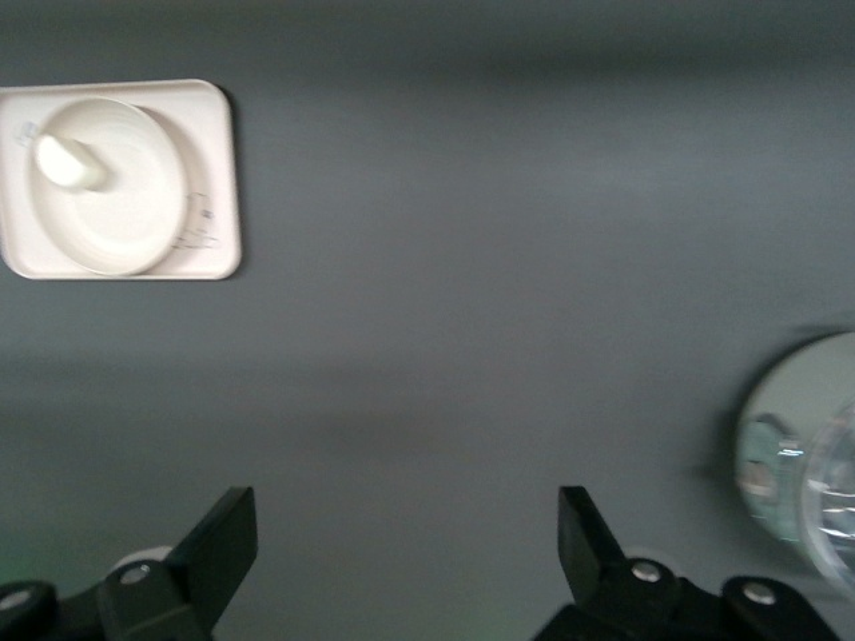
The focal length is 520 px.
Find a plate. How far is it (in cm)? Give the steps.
Pixel: (135, 212)
Edges: (107, 98), (107, 274)
Size in the image = 274 - 98 = 176 px
Real size ≈ 20.3 cm
Distance = focal length · real size / size in the image = 520 · 20.3 / 176 = 60.0 cm
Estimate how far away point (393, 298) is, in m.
0.590
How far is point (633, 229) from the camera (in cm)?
54.5
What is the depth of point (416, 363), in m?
0.601
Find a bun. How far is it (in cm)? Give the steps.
Pixel: (62, 159)
Edges: (64, 189), (76, 140)
Size in the image = √((76 - 64)² + (189 - 140)²) = 50 px
Real size ≈ 5.7 cm
Distance = focal length · real size / size in the image = 520 · 5.7 / 50 = 59.3 cm
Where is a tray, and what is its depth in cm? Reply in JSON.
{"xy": [221, 253], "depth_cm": 59.9}
